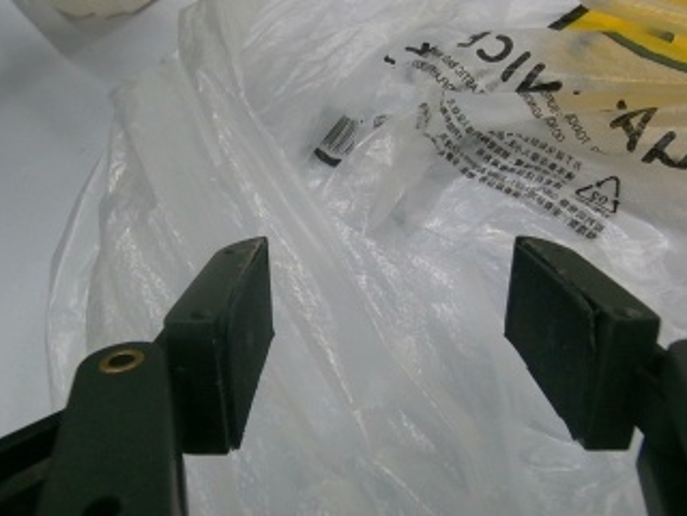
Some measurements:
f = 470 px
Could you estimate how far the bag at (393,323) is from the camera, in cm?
16.2 cm
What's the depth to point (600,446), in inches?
3.0 in
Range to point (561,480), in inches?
5.1 in
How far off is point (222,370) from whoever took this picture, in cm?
7.1 cm
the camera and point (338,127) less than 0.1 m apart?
nope
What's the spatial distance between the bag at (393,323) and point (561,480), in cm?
6.8 cm
